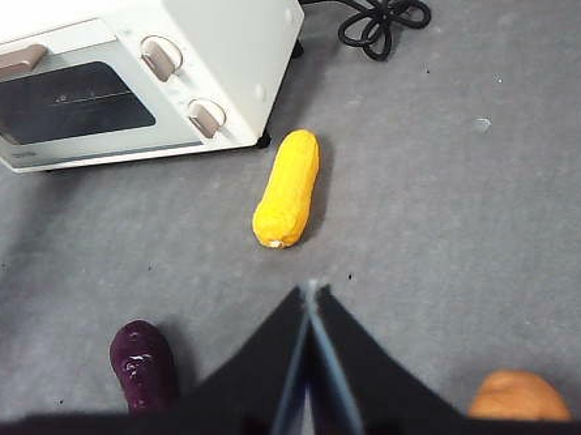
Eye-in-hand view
1. Is the small bumpy yellow fruit at column 280, row 220 located on the left relative to the gripper in this image? Reply YES or NO.
YES
2. In the direction the fingers point, how far is the small bumpy yellow fruit at column 280, row 220 ahead of the jaws in cm?
approximately 34 centimetres
